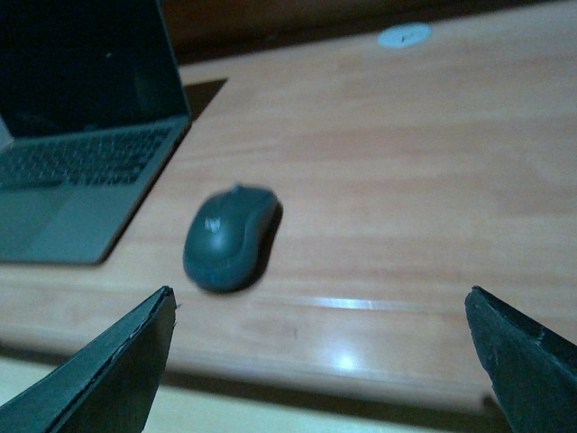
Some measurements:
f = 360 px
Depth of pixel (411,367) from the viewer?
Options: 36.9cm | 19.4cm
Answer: 19.4cm
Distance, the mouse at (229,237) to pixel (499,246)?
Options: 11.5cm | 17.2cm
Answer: 17.2cm
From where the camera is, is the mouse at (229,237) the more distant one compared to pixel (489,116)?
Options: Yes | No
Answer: No
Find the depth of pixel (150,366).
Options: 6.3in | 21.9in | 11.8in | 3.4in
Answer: 3.4in
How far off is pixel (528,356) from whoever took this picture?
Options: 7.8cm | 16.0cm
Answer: 7.8cm
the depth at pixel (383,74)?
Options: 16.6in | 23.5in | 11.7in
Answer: 16.6in
